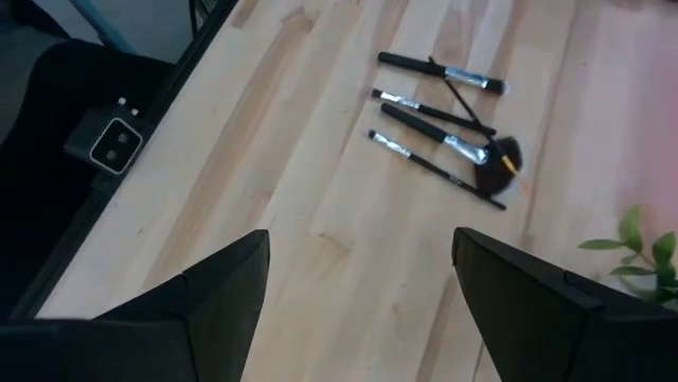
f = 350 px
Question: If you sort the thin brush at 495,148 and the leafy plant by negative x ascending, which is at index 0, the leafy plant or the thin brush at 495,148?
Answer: the leafy plant

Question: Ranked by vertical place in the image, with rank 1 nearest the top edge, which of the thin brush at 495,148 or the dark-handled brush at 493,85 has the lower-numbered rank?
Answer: the dark-handled brush

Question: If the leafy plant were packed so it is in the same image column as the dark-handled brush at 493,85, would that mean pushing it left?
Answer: yes

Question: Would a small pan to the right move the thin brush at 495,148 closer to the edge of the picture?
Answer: no

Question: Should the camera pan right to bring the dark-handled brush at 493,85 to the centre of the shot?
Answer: yes

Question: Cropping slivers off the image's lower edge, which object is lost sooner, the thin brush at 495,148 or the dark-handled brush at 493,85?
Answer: the thin brush

